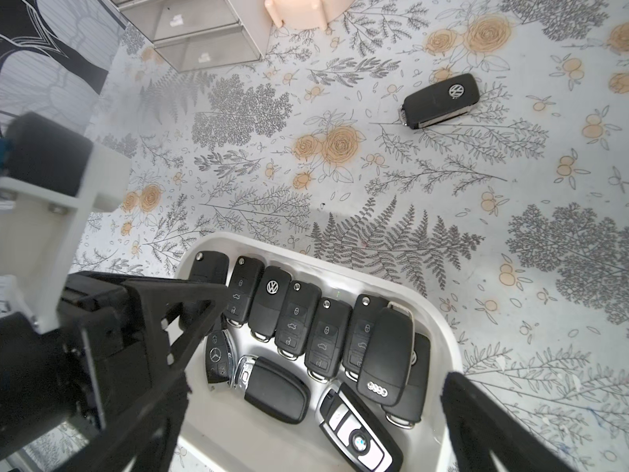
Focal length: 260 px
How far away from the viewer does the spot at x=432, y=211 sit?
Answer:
approximately 24.7 centimetres
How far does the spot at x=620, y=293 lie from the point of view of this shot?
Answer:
approximately 19.2 centimetres
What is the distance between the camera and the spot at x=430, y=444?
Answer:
approximately 18.7 centimetres
